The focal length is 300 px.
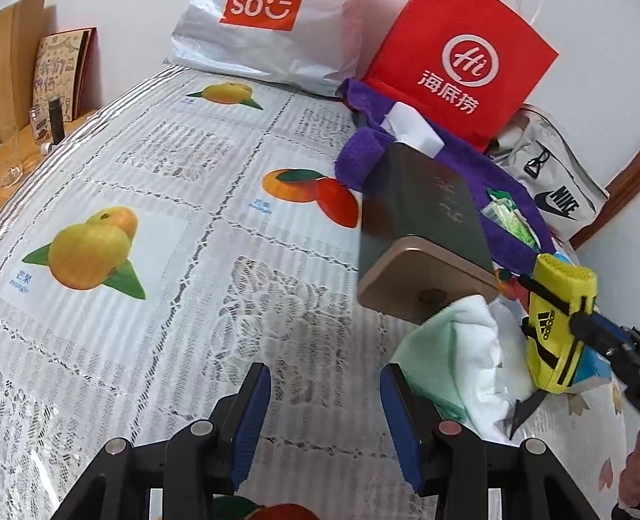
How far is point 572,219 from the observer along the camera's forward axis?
457 millimetres

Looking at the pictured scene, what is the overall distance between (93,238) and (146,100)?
0.622ft

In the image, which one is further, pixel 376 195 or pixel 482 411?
pixel 376 195

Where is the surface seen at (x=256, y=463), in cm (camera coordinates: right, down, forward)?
(-3.0, 9.3, 11.2)

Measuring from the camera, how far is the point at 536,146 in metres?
0.41

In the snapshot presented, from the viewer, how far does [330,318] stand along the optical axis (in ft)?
0.57

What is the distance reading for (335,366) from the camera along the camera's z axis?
15.7 centimetres

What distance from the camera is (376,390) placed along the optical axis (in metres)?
0.16

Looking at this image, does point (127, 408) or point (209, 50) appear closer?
point (127, 408)

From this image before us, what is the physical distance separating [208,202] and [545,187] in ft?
1.80

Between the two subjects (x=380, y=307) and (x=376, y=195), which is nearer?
(x=380, y=307)

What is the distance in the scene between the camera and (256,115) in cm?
28.3

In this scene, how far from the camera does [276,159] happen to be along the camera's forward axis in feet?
0.81

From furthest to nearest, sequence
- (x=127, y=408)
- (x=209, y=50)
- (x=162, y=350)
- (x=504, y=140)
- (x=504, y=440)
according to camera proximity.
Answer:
(x=504, y=140)
(x=209, y=50)
(x=504, y=440)
(x=162, y=350)
(x=127, y=408)

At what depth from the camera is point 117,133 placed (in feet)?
0.66

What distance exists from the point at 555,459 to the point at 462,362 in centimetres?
11.9

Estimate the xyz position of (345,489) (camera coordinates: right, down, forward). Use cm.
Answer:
(1.3, 11.4, 11.7)

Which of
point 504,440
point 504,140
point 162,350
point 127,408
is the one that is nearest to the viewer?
point 127,408

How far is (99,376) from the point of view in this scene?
0.11 meters

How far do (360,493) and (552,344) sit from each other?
0.17 m

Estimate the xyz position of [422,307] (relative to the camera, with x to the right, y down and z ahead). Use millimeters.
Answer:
(66, 29, 183)

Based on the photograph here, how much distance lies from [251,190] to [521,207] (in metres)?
0.42

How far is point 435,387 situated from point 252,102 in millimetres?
324
